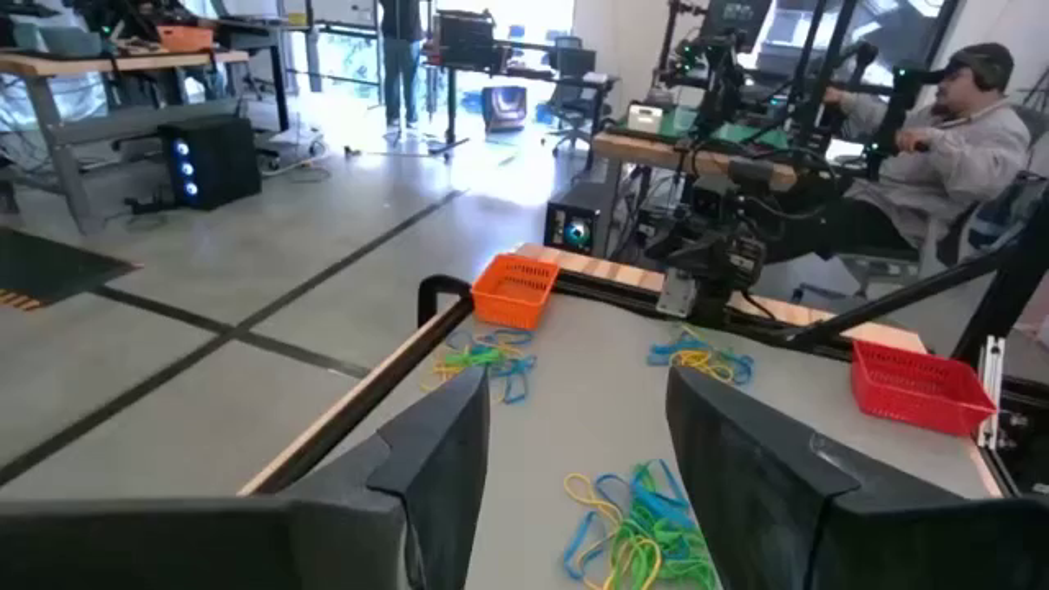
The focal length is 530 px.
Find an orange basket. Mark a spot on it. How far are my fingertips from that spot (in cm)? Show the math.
Where the fingertips would meet: at (578, 392), depth: about 11.0 cm
Orange basket: at (515, 284), depth: about 92.0 cm
Ahead = object depth - fingertip depth = 92.0 - 11.0 = 81.0 cm
Right of the fingertips: about -3.4 cm
Down from the fingertips: about -4.6 cm
Total distance = sqrt(ahead^2 + right^2 + down^2) = sqrt(81.0^2 + (-3.4)^2 + (-4.6)^2) = 81.2 cm
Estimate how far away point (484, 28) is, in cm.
377.5
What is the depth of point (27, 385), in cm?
173.1
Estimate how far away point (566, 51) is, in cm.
367.6
